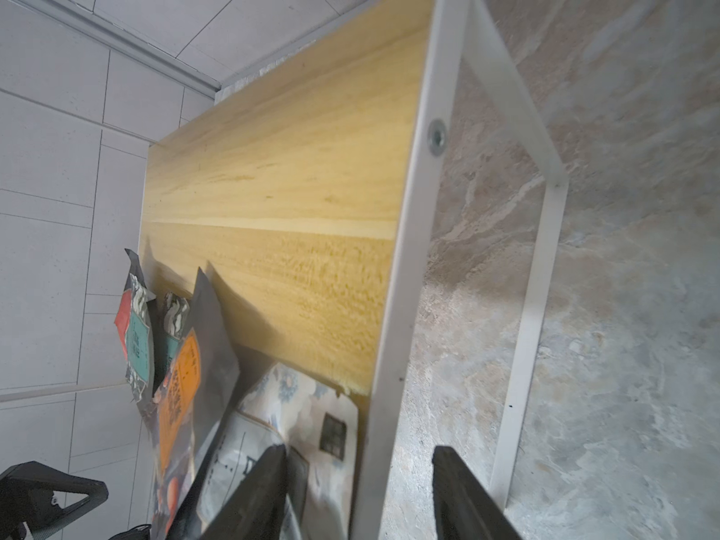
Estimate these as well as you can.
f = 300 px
Between the point at (225, 187) and the white-labelled bag near (276, 401), the one closer to the camera is the white-labelled bag near (276, 401).
Between the point at (321, 86) and the point at (372, 457), the one closer to the camera is the point at (372, 457).
Between the point at (111, 243) and the point at (613, 121), the one closer to the camera is the point at (613, 121).
Between the point at (271, 142) and the point at (672, 110), the one closer to the camera is the point at (271, 142).
The white-labelled bag near (276, 401) and the point at (613, 121) sit about 9 inches from each other.
